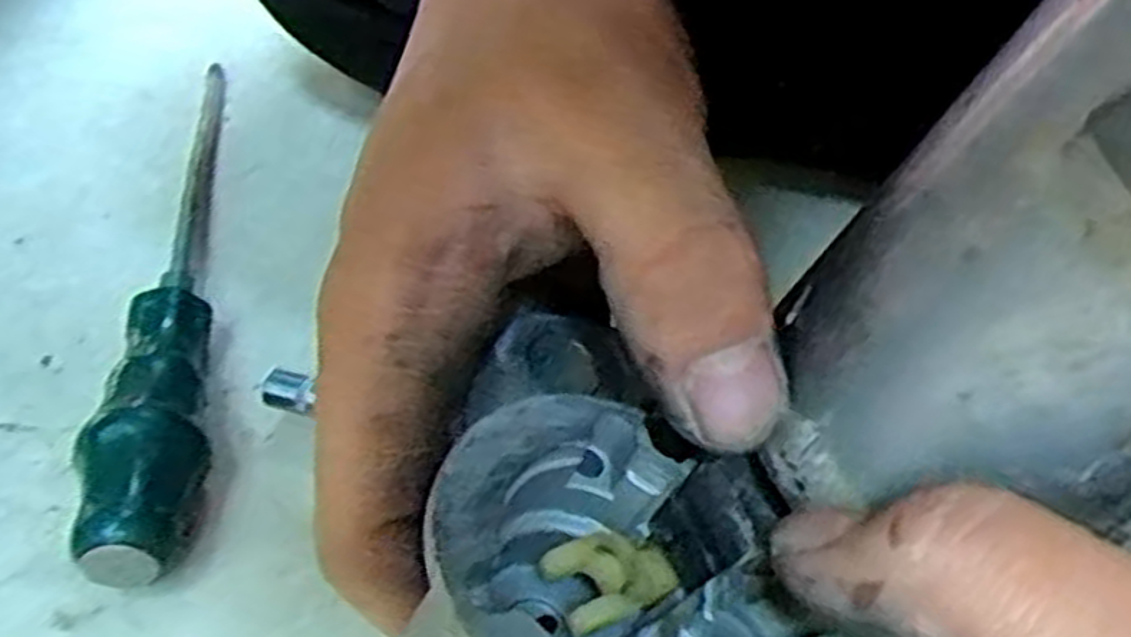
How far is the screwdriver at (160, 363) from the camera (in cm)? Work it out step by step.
Edge pixels: (209, 66), (186, 545)
Actual span parallel to the image plane ≈ 15.4 cm
Span in the image = √((209 − 186)² + (545 − 66)²) = 480 px
Focal length ≈ 1050 px
Depth = focal length × actual span / span in the image = 1050 × 15.4 / 480 = 33.7 cm
